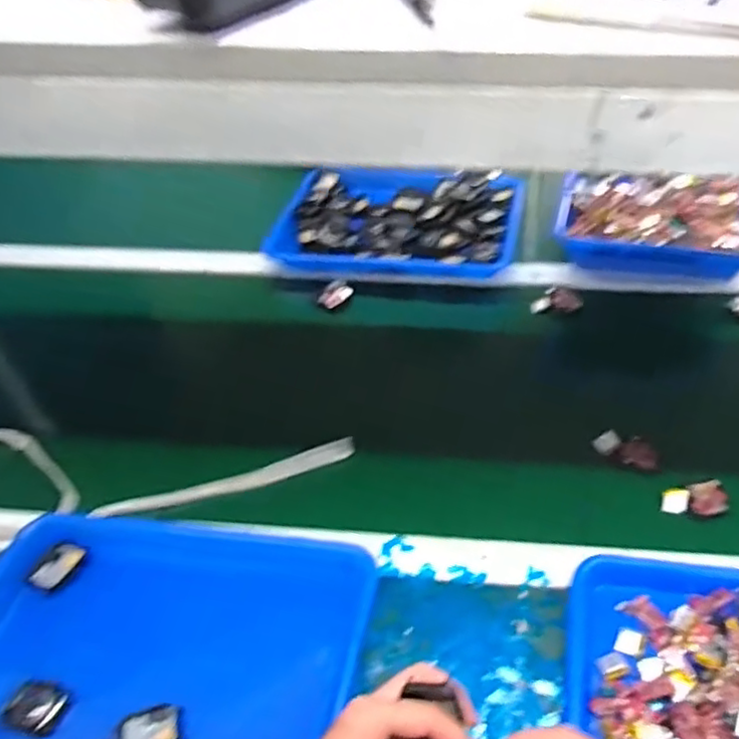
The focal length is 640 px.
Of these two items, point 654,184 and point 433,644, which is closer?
point 433,644

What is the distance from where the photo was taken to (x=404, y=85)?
1.069 ft

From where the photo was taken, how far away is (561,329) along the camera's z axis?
798 millimetres

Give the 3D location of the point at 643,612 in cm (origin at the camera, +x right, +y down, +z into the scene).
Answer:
(22.9, 20.2, 48.6)

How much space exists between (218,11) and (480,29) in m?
0.12

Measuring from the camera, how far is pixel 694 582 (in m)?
0.48

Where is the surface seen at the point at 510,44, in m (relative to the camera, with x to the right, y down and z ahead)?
(0.067, -0.147, 0.300)

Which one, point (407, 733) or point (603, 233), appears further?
point (603, 233)

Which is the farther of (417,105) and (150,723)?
(150,723)

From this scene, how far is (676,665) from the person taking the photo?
0.45 metres

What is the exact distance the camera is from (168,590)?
0.63 metres

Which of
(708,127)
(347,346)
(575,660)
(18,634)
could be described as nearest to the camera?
(708,127)

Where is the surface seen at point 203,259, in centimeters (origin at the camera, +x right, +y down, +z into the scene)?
(-22.0, -14.8, 96.8)

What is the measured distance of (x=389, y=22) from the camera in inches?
12.68

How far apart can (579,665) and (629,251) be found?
1.591 ft

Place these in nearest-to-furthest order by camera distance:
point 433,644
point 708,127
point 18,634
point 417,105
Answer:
point 708,127 → point 417,105 → point 433,644 → point 18,634

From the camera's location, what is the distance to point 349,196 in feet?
3.18

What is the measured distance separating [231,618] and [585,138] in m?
0.53

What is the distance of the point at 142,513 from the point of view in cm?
64.9

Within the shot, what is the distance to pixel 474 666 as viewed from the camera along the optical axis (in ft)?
1.61

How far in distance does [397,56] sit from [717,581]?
17.74 inches

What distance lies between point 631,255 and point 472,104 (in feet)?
1.60

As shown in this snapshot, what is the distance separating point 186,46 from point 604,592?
46.9 centimetres
